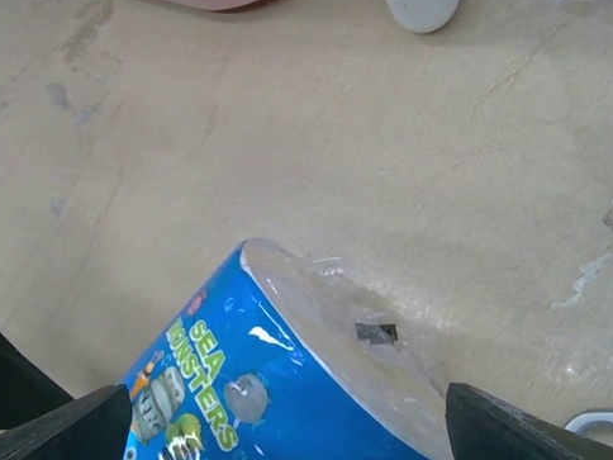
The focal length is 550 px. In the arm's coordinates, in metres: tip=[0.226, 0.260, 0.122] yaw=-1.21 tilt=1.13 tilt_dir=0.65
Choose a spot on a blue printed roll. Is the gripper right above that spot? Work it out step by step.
Blue printed roll: pixel (288, 446)
Where the gripper would land: (291, 390)
Offset right in the picture ≈ -0.002 m
Offset up in the picture ≈ -0.015 m
Picture right, in the arm's axes = (cos(yaw), sin(yaw)) = (cos(-1.21), sin(-1.21)) = (0.353, -0.936)
Picture up, in the arm's axes = (-sin(yaw), cos(yaw)) = (0.936, 0.353)
Move = offset right × picture right + offset up × picture up = -0.002 × (0.353, -0.936) + (-0.015) × (0.936, 0.353) = (-0.015, -0.003) m
New position = tip + move = (0.226, 0.260) + (-0.015, -0.003) = (0.211, 0.257) m
Length of the move = √((-0.015)² + (-0.003)²) = 0.015 m
Lined up (within 0.02 m)? 0.015 < 0.02, so yes
